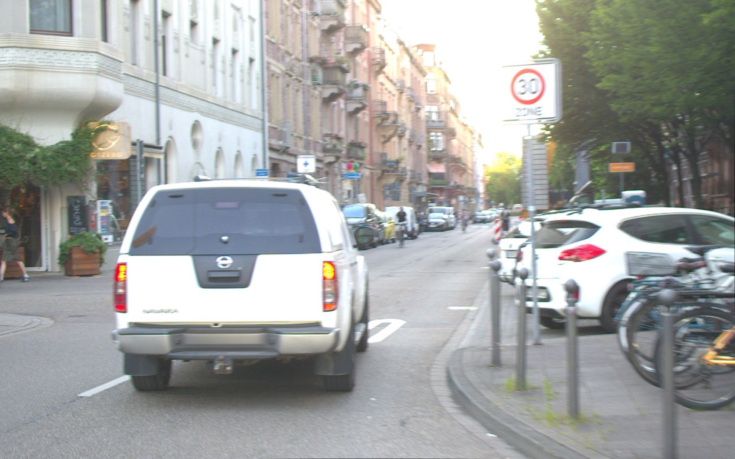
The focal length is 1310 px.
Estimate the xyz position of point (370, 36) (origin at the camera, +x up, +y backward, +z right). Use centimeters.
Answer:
(1093, -7678, 34)

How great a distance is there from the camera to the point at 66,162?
97.8 ft

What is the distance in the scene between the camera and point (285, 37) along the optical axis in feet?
180

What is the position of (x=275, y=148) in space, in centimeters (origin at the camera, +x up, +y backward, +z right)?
(303, -5256, -360)

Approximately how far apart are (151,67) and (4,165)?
8.75 m

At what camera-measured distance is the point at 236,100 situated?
46.0m

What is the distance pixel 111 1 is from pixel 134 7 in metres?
3.96

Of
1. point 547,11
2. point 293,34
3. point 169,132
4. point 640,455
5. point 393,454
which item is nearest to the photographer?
point 640,455

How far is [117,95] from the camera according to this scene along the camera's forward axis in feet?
101

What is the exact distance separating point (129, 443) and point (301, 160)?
49840mm

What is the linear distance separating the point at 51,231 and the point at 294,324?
76.9 ft

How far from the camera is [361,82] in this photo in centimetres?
7671

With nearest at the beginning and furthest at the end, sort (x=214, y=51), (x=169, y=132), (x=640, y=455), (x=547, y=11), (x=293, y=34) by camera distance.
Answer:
1. (x=640, y=455)
2. (x=169, y=132)
3. (x=214, y=51)
4. (x=547, y=11)
5. (x=293, y=34)

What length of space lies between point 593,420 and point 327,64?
55.9 m

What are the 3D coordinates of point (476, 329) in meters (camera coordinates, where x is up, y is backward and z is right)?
(-1.40, -17.66, 1.50)

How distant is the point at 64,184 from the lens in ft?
100

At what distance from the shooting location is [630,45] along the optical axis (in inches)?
1424

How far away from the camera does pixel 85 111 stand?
3023 cm

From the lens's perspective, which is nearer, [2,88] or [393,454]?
[393,454]

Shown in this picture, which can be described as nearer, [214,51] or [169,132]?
[169,132]

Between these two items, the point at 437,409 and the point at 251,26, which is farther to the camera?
the point at 251,26

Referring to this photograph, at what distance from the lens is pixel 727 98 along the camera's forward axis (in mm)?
34914

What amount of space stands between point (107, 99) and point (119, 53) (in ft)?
4.39
